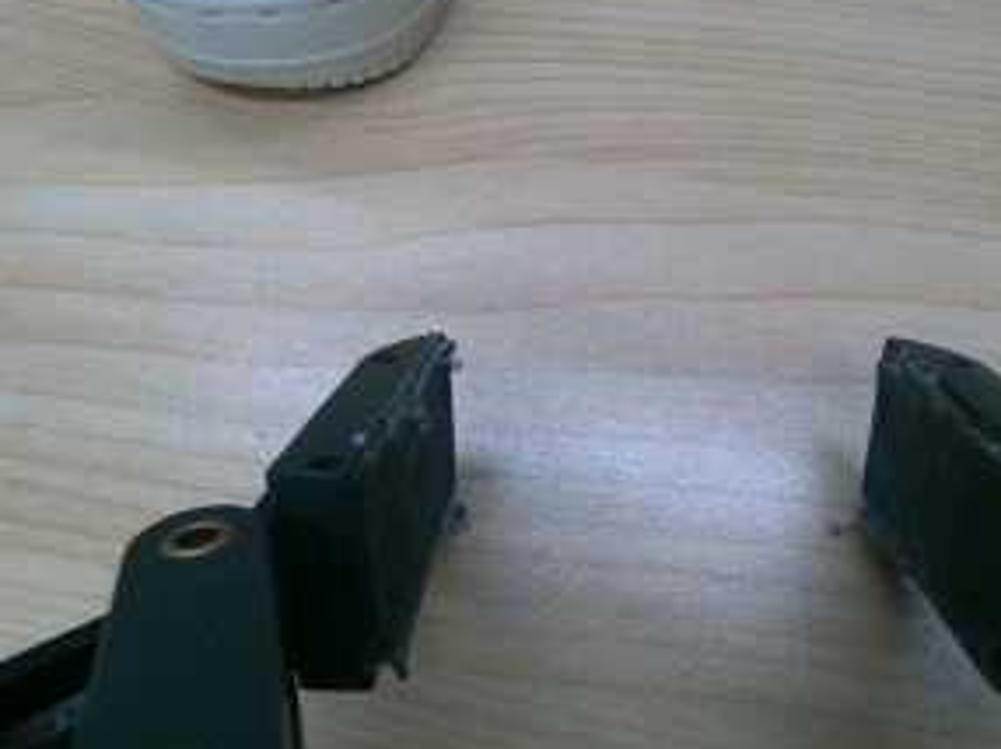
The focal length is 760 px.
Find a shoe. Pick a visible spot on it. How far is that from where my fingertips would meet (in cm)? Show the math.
Where the fingertips would meet: pixel (660, 411), depth ≈ 11.2 cm
Shoe: pixel (264, 15), depth ≈ 12.6 cm
Forward = object depth − fingertip depth = 12.6 − 11.2 = 1.4 cm
Right of the fingertips ≈ -6.5 cm
Down from the fingertips ≈ -6.5 cm
Straight-line distance = √(forward² + right² + down²) = √(1.4² + (-6.5)² + (-6.5)²) = 9.3 cm
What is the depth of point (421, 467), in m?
0.080
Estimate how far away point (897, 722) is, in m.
0.094
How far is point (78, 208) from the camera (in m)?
0.132
